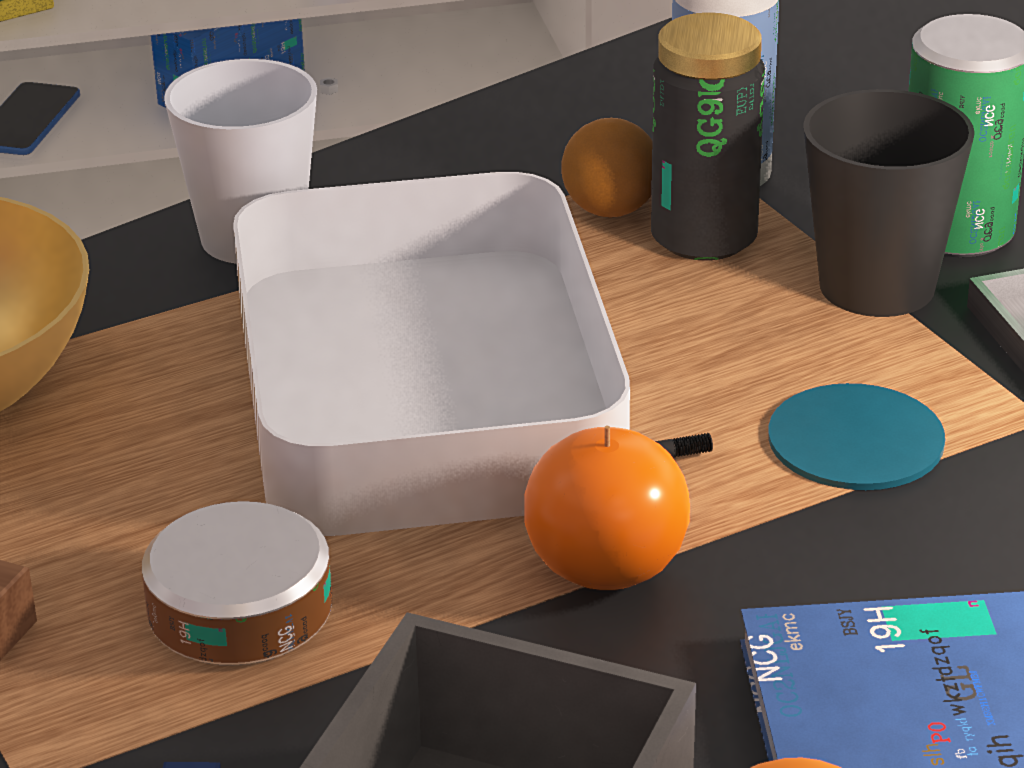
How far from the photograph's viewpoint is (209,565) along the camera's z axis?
1158 millimetres

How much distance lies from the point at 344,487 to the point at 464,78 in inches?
65.69

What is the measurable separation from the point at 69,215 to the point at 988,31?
1.67 metres

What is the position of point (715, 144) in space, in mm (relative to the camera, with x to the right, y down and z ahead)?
(110, -130, 1392)

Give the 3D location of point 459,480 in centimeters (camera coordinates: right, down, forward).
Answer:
(-2.5, 4.6, 122.6)

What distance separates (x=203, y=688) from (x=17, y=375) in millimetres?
215

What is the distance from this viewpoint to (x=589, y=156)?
1448 millimetres

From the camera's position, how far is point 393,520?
4.046ft

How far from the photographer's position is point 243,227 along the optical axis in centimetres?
139.3

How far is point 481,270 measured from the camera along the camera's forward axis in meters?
1.43

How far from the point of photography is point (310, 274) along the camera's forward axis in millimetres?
1429

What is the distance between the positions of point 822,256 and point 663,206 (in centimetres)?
9.7

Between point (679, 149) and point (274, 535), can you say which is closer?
point (274, 535)

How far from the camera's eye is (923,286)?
1.38 meters

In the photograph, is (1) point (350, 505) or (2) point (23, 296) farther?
(2) point (23, 296)

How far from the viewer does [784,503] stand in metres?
1.25
